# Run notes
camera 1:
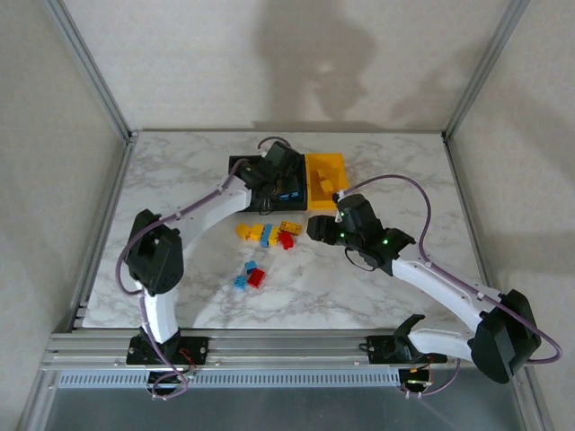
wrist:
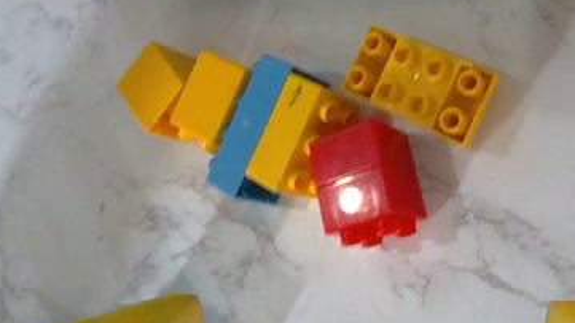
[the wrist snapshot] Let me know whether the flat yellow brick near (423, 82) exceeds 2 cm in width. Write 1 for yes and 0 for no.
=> 1
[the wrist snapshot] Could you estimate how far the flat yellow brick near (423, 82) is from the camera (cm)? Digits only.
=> 25.3
